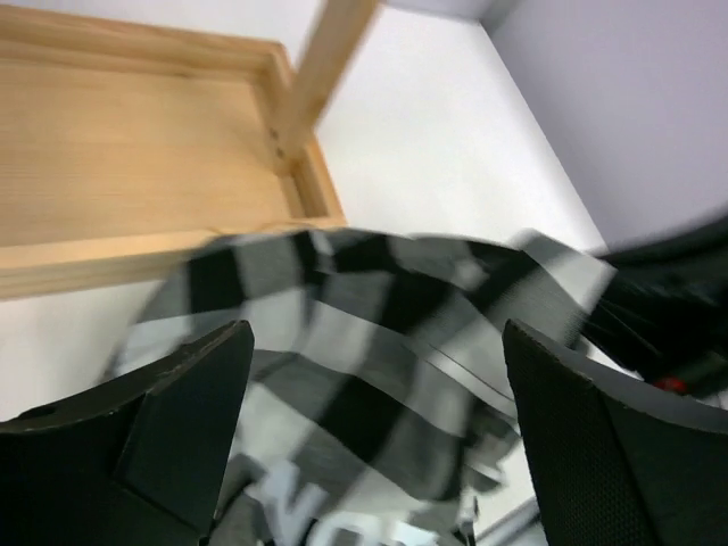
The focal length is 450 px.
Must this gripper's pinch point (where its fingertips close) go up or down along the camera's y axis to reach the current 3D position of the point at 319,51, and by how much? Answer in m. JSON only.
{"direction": "up", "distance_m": 0.198}

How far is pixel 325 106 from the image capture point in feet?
1.268

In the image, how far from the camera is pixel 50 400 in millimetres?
304

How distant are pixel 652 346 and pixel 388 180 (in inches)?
14.57

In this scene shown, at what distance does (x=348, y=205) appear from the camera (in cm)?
49.7

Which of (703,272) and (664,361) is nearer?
(703,272)

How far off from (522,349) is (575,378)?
35mm

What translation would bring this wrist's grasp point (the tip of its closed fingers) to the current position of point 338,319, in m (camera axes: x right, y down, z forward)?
(-0.019, 0.007, 0.112)

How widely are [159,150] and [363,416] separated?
1.066 feet

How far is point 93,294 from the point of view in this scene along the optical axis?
1.129ft

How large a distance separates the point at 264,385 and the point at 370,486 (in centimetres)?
8.0

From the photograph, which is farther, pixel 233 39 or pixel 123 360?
pixel 233 39

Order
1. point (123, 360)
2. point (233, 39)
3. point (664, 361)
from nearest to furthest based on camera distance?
point (664, 361) → point (123, 360) → point (233, 39)

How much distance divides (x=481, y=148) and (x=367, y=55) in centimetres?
21.2

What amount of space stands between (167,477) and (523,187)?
0.656m

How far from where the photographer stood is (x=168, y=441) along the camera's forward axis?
9.2 cm

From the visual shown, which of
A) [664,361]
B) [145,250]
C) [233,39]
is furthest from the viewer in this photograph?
[233,39]

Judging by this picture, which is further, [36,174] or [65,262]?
[36,174]

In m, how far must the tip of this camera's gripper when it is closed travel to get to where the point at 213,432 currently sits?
0.058

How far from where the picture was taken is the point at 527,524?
1.408 ft

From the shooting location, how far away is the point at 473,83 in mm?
725

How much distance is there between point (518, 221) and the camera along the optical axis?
0.622 m

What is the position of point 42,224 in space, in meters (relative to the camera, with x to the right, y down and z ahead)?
(-0.256, -0.038, 0.344)

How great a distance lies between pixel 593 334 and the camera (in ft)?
0.808

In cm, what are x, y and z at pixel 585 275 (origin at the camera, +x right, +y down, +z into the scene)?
(10.6, 0.1, 21.7)

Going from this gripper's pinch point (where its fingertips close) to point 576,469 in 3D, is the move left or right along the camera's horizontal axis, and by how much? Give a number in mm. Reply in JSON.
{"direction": "right", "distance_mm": 43}

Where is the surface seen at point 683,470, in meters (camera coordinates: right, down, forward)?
(0.043, 0.027, 0.060)
